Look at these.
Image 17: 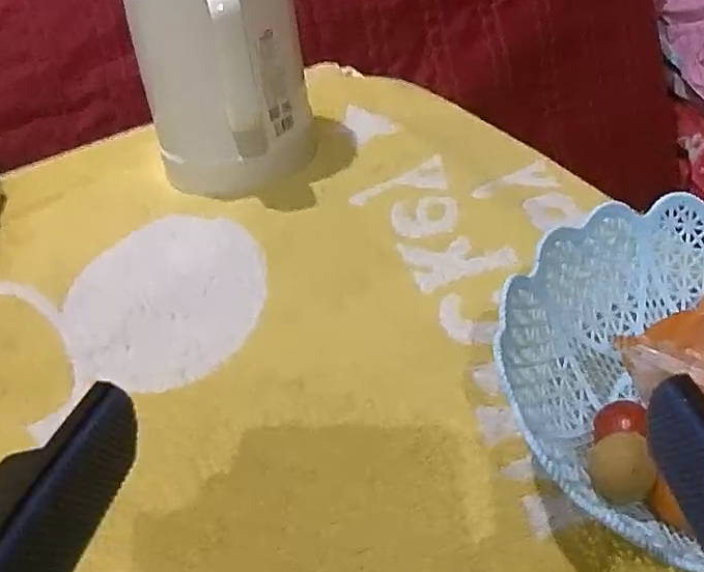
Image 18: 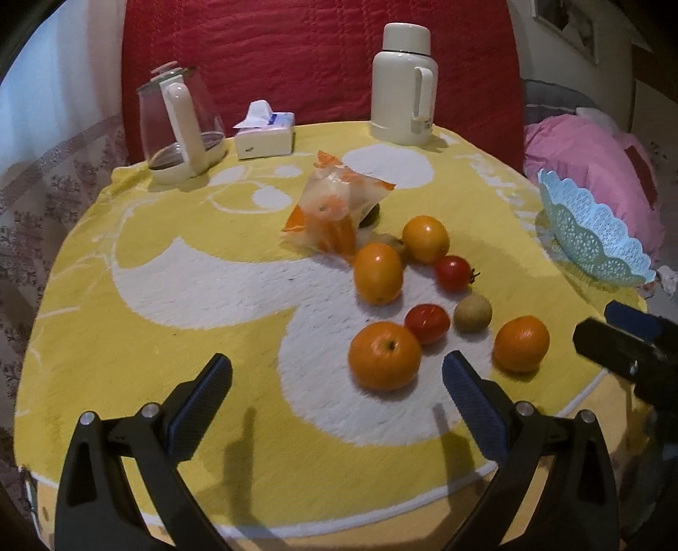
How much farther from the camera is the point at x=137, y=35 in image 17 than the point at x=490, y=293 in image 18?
21.7cm.
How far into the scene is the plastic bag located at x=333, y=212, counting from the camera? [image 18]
About 19.3cm.
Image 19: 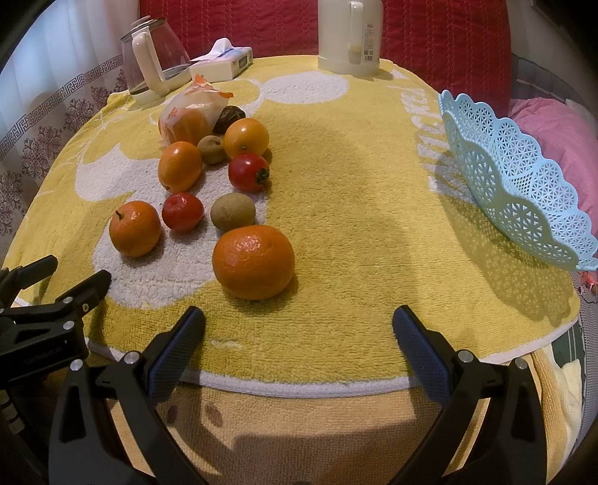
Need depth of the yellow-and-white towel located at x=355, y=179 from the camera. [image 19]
About 16.5cm.
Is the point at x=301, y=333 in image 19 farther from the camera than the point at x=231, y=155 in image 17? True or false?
False.
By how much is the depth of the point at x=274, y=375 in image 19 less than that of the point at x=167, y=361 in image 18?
5.8cm.
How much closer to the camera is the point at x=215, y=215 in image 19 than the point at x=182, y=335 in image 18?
3.6cm.
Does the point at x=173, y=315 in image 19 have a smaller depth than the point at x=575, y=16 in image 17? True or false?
True.
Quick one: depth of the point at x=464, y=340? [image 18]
About 16.1cm.
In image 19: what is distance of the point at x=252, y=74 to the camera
About 34.7cm.
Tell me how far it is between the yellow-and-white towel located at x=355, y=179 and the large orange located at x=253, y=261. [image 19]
About 10.9cm.
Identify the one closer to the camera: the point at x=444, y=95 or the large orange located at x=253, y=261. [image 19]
The large orange located at x=253, y=261.
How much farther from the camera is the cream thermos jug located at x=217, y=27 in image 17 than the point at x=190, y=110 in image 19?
18.9cm.
